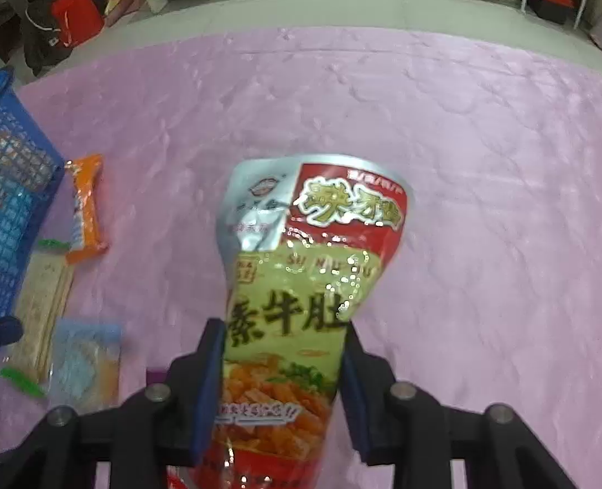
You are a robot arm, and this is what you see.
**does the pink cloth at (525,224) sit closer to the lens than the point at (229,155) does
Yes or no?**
yes

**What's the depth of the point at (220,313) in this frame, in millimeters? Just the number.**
206

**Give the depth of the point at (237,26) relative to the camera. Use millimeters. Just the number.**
1044

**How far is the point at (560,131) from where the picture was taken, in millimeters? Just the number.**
221

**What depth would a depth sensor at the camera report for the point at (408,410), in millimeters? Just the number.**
71

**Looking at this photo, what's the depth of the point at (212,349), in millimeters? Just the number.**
93

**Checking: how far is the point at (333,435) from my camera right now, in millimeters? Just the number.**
168

